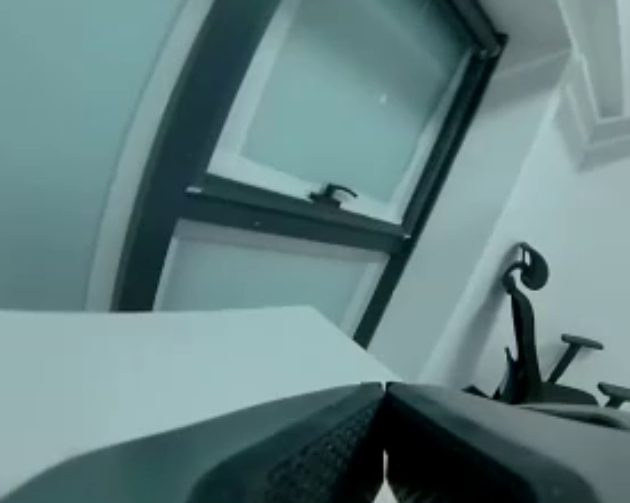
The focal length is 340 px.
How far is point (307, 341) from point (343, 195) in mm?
483

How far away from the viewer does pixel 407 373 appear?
3.886ft

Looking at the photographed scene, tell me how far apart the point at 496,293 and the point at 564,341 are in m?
0.483

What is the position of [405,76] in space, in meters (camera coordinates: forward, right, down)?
(0.921, 0.259, -0.523)

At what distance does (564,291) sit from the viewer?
4.870 ft

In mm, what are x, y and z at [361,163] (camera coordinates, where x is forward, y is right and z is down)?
(998, 137, -263)

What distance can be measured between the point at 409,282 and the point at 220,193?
0.761 meters

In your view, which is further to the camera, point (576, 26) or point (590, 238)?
point (590, 238)

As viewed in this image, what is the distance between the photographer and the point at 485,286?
1.257m

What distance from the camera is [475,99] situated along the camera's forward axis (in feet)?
3.436

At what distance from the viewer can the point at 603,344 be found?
1321mm

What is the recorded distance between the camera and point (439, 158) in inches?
43.43

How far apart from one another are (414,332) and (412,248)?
30.3cm

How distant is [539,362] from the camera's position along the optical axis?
1532 mm

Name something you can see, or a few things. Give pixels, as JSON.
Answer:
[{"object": "table", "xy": [33, 378]}]

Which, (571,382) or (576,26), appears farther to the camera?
(571,382)

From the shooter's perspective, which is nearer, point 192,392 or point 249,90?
point 192,392

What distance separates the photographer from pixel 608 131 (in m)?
1.361
